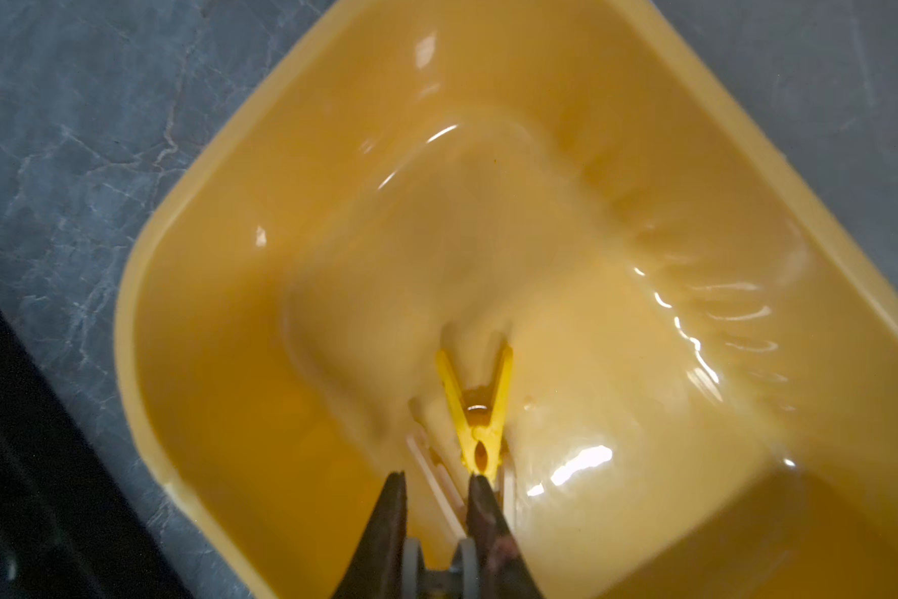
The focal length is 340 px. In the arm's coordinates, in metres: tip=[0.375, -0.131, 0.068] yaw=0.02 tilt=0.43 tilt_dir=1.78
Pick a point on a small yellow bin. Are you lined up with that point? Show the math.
Small yellow bin: at (489, 172)
Going straight down, the gripper lands at: (455, 425)
Offset right in the picture: about 0.012 m
Offset up in the picture: about 0.097 m
Picture right, in the arm's axes = (cos(yaw), sin(yaw)) = (cos(0.02), sin(0.02)) = (1.000, 0.020)
Picture up, in the arm's axes = (-sin(yaw), cos(yaw)) = (-0.020, 1.000)
Move = offset right * picture right + offset up * picture up = 0.012 * (1.000, 0.020) + 0.097 * (-0.020, 1.000) = (0.010, 0.097) m
New position = tip + move = (0.375, -0.131) + (0.010, 0.097) = (0.385, -0.034) m
Distance to move = sqrt(0.010^2 + 0.097^2) = 0.098 m
Lined up (within 0.02 m)? 0.098 >= 0.02, so no
